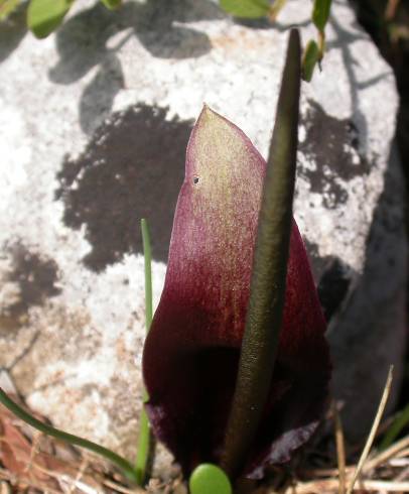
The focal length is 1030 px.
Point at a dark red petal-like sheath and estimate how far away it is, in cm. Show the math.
Location: (222, 313)
Opposite edges: (216, 113), (249, 476)
Span in pixels = sqrt((249 - 216)^2 + (476 - 113)^2) = 364 px
Physical span: about 9.4 cm
Depth = focal length * physical span / span in pixels = 1030 * 9.4 / 364 = 26.6 cm
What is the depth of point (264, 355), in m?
0.254
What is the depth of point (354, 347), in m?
0.384
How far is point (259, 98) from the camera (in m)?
0.323
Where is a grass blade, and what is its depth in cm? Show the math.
Location: (149, 314)
Opposite edges: (141, 485), (145, 221)
Span in pixels = sqrt((145 - 141)^2 + (485 - 221)^2) = 264 px
Physical span: about 7.5 cm
Depth = focal length * physical span / span in pixels = 1030 * 7.5 / 264 = 29.3 cm
